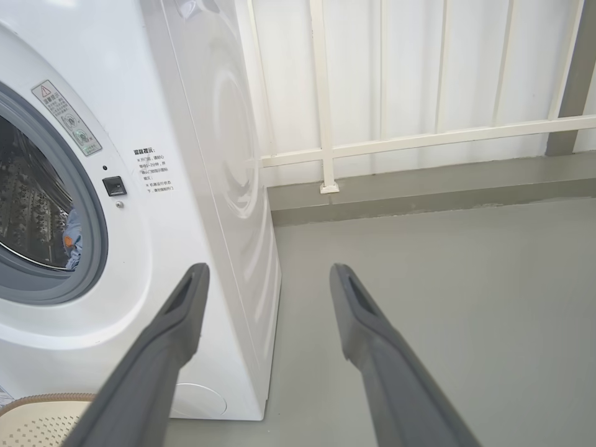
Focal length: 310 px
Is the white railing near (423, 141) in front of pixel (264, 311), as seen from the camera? no
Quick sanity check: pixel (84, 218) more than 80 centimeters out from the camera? no
